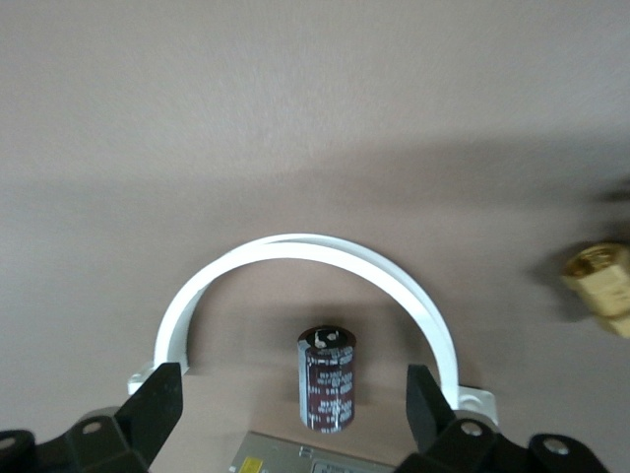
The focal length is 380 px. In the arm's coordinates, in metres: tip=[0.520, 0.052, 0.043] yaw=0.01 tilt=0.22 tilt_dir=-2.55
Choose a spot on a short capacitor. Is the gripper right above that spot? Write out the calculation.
Short capacitor: pixel (325, 347)
Going straight down, the gripper lands at: (306, 357)
Offset right in the image ≈ 0.009 m
Offset up in the image ≈ 0.004 m
Image right, in the arm's axes = (cos(yaw), sin(yaw)) = (cos(0.01), sin(0.01)) = (1.000, 0.010)
Image up, in the arm's axes = (-sin(yaw), cos(yaw)) = (-0.010, 1.000)
Move = offset right * image right + offset up * image up = 0.009 * (1.000, 0.010) + 0.004 * (-0.010, 1.000) = (0.009, 0.004) m
Target = tip + move = (0.520, 0.052) + (0.009, 0.004) = (0.529, 0.056) m
Length of the move = sqrt(0.009^2 + 0.004^2) = 0.010 m
Lined up (within 0.02 m)? 0.010 < 0.02, so yes
